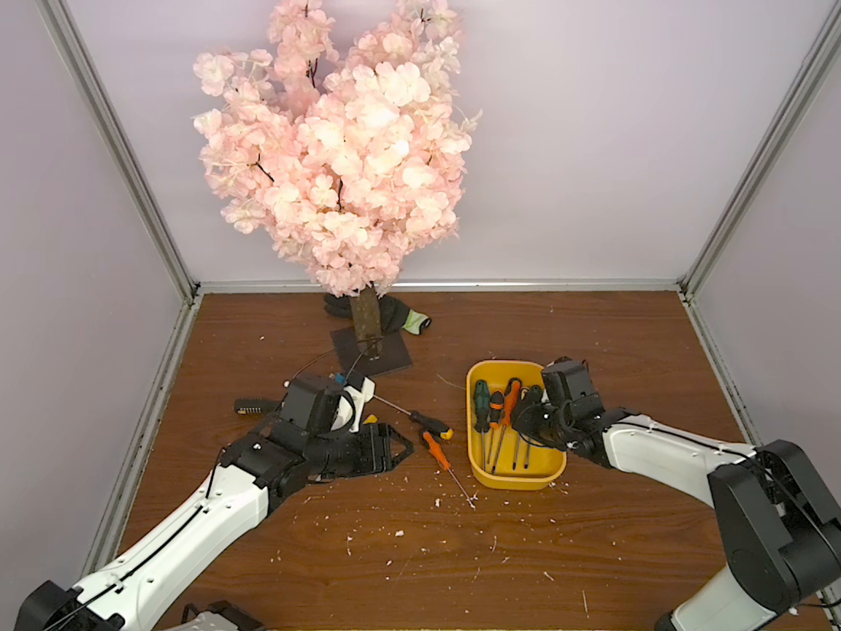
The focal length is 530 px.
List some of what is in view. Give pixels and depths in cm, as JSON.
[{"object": "small orange black screwdriver", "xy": [496, 405], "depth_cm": 100.3}, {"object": "black green work glove", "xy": [396, 316], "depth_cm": 115.7}, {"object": "pink artificial blossom tree", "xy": [350, 155], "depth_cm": 62.3}, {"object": "black screwdriver yellow cap", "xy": [447, 434], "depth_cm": 96.6}, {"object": "dark metal tree base plate", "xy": [393, 355], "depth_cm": 111.3}]
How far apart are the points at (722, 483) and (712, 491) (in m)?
0.018
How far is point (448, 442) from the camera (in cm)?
97.5
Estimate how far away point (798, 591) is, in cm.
45.1
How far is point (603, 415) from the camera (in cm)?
70.6
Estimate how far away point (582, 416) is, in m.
0.739
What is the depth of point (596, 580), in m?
0.827
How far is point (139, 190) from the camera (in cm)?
103.8
